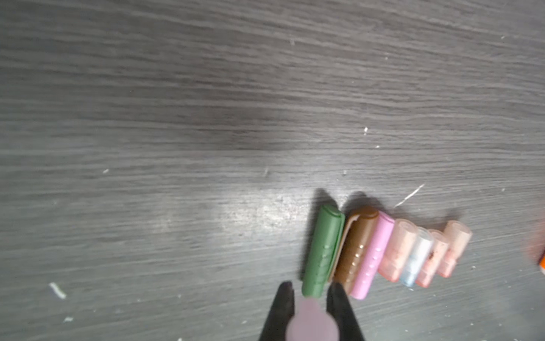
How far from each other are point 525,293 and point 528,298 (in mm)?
13

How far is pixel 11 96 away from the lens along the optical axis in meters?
0.099

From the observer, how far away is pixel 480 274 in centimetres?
20.4

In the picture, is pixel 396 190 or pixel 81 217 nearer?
pixel 81 217

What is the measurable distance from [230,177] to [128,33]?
6.5 cm

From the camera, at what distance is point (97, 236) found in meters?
0.127

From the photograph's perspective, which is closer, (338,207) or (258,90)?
(258,90)

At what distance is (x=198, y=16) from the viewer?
9.5 centimetres

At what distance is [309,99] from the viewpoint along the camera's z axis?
0.115 metres

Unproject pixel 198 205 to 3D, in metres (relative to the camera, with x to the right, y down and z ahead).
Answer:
(-0.034, 0.015, 0.129)

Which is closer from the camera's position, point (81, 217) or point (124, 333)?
point (81, 217)

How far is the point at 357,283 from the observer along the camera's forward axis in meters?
0.156

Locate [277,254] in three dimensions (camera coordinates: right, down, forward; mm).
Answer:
(4, 45, 151)

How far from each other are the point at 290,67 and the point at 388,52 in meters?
0.048

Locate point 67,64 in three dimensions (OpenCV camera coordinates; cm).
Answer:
(-7.0, -3.5, 9.7)

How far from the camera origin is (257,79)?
108mm

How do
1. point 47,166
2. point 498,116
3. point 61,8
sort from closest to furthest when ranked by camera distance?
point 61,8 < point 47,166 < point 498,116

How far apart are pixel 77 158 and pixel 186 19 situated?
66 millimetres

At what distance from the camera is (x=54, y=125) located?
0.105 m

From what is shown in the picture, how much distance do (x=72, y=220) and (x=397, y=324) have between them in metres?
0.231

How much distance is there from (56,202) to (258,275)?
0.324 feet

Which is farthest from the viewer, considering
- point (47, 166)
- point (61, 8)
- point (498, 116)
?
point (498, 116)

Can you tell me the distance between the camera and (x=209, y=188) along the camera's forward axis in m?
0.126
